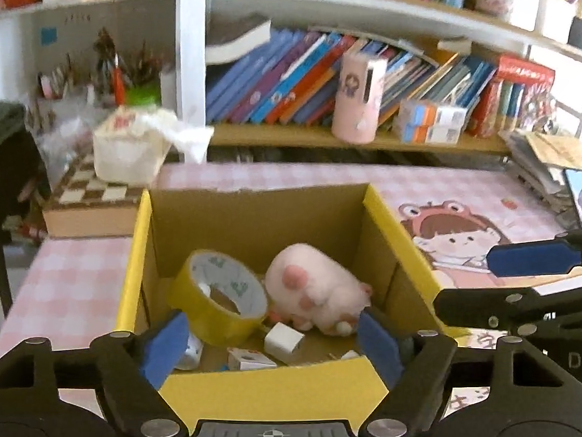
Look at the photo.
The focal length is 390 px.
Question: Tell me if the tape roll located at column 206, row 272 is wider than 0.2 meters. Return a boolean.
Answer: false

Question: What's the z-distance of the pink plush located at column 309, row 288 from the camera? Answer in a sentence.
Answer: The z-distance from the camera to the pink plush located at column 309, row 288 is 34.5 centimeters.

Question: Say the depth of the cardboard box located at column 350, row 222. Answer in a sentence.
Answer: The z-distance from the camera to the cardboard box located at column 350, row 222 is 42.2 centimeters.

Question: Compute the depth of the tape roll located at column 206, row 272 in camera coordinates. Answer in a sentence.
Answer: Along the camera's viewing axis, the tape roll located at column 206, row 272 is 38.1 centimeters out.

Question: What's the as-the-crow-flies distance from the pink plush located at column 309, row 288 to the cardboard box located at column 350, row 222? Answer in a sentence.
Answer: Measured in 3D, the distance from the pink plush located at column 309, row 288 to the cardboard box located at column 350, row 222 is 11.0 centimeters.

